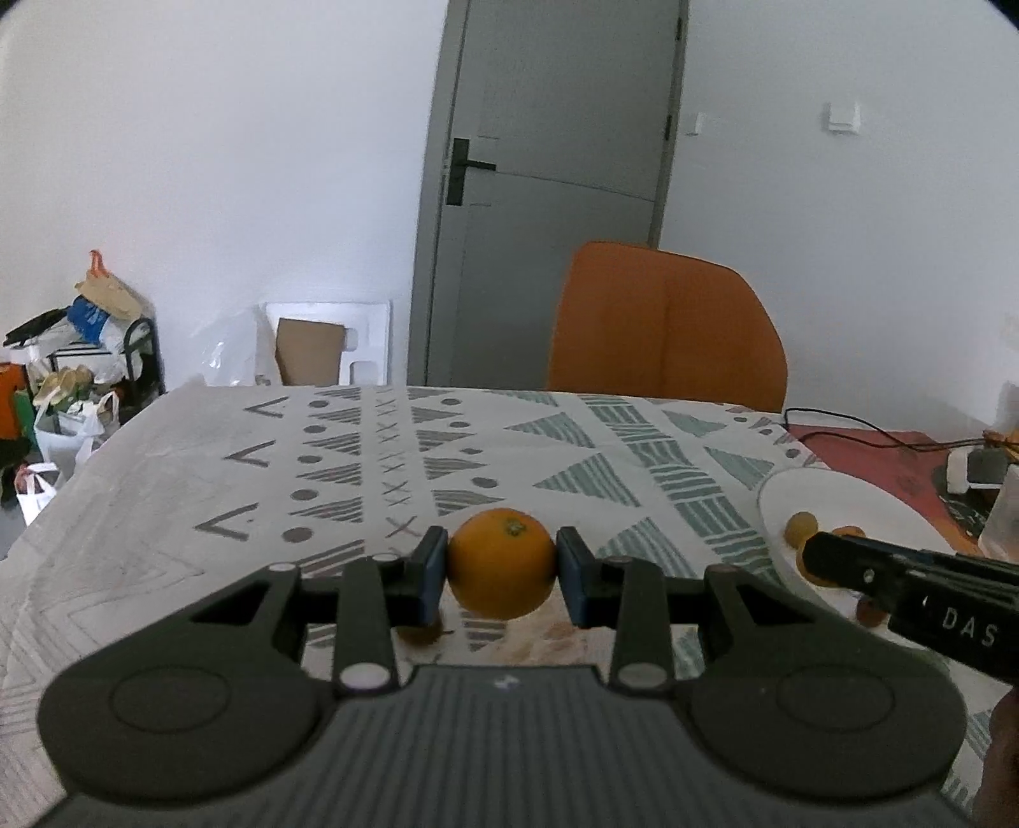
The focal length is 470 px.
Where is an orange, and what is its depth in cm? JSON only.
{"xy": [500, 558], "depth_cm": 13.0}
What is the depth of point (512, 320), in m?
1.687
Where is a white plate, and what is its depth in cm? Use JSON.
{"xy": [840, 499], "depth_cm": 32.6}
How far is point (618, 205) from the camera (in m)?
1.571
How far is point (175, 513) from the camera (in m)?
0.253
